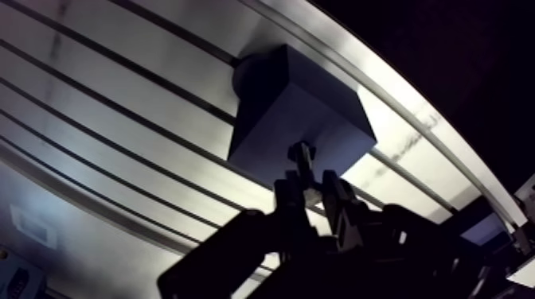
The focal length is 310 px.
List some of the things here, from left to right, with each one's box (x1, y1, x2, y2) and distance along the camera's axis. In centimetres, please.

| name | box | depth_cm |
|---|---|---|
| dark blue box | [0, 245, 46, 299] | 48.9 |
| dark blue box | [228, 45, 377, 185] | 17.8 |

